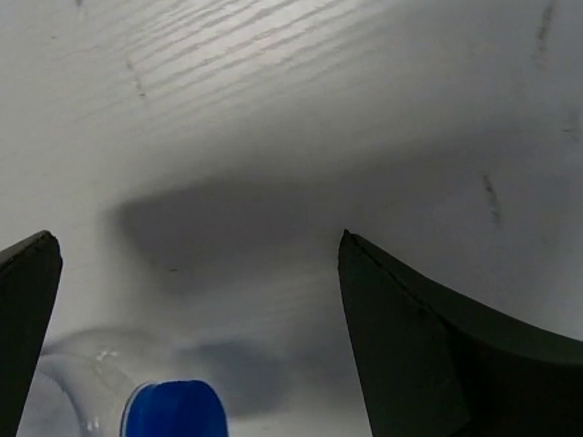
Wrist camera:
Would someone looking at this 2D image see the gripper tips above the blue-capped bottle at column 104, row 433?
yes
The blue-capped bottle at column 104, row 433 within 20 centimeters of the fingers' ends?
yes
